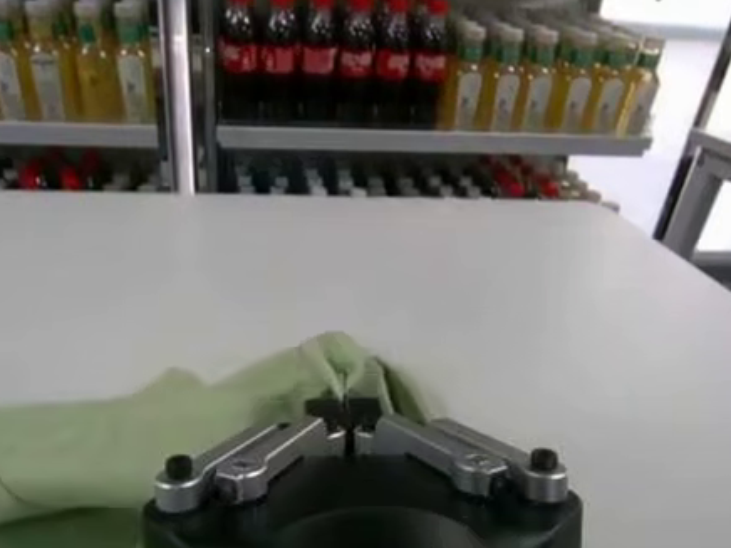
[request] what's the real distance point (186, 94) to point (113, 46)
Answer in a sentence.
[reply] Taking depth into account, point (186, 94) and point (113, 46) are 8.2 inches apart.
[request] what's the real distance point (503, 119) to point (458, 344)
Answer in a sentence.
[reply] Measured point to point, point (503, 119) and point (458, 344) are 34.0 inches apart.
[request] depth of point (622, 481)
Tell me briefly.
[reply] Along the camera's viewing axis, point (622, 481) is 10.8 inches out.
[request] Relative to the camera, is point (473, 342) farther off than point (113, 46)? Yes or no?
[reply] no
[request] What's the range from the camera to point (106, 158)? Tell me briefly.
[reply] The distance from the camera to point (106, 158) is 46.3 inches.
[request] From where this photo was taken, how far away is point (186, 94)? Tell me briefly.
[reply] The picture puts point (186, 94) at a depth of 34.8 inches.
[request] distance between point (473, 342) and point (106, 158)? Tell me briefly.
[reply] distance from point (473, 342) to point (106, 158) is roughly 42.1 inches
